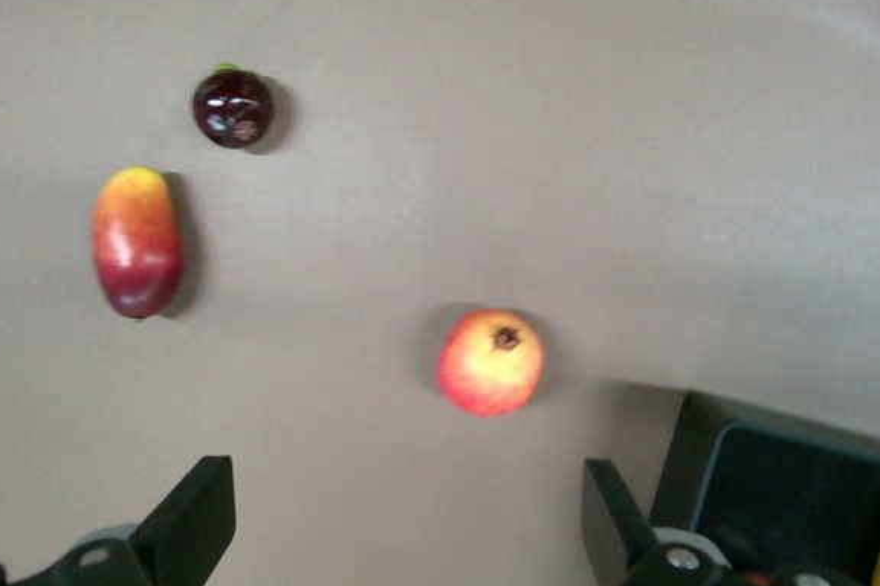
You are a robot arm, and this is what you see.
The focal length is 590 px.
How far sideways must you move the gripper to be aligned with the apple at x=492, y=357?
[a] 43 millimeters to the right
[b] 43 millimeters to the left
a
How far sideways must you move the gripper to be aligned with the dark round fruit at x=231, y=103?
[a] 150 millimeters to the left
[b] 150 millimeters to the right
a
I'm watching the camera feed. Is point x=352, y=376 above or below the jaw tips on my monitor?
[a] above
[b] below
a
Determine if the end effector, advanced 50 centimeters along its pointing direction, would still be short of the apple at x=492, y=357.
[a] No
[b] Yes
a
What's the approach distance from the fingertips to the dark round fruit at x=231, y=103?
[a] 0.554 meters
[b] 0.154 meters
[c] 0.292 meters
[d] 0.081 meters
c
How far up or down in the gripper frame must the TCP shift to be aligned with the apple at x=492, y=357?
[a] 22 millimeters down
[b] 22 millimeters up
a
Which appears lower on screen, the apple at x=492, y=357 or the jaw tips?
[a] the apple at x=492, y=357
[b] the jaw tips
b
